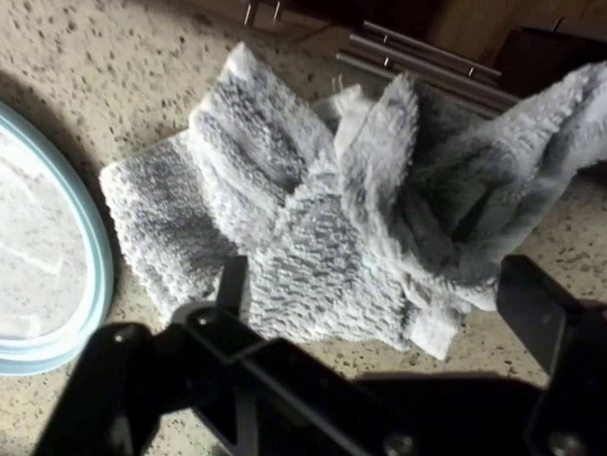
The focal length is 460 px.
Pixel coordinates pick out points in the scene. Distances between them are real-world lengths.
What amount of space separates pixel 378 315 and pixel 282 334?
0.144 feet

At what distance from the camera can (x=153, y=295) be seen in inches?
8.91

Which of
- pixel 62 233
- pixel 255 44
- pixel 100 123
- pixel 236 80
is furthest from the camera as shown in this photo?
pixel 62 233

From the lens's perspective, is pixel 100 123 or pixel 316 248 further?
pixel 100 123

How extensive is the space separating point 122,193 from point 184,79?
0.197ft

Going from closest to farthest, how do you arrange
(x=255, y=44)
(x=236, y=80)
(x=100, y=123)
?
1. (x=236, y=80)
2. (x=255, y=44)
3. (x=100, y=123)

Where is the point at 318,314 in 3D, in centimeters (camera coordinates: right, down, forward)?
(0.7, 3.7, 20.0)

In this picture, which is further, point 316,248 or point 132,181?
point 132,181

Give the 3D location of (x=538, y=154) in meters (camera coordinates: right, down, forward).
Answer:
(0.088, -0.028, 0.178)

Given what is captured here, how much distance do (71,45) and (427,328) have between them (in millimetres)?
203

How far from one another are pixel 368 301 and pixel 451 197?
5.5cm

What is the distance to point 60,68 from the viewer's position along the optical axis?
0.218 metres

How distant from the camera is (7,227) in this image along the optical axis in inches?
10.38

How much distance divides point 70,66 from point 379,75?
14.4 cm

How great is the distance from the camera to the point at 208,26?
20.3cm

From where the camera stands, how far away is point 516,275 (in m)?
0.151

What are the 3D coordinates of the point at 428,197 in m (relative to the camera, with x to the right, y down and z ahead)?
(0.052, -0.012, 0.194)

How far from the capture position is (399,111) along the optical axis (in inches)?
6.47

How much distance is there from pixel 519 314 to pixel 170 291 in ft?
0.502

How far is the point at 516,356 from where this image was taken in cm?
24.7

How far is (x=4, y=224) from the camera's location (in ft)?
0.863

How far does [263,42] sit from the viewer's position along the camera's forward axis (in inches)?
8.06

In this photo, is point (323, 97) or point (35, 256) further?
point (35, 256)
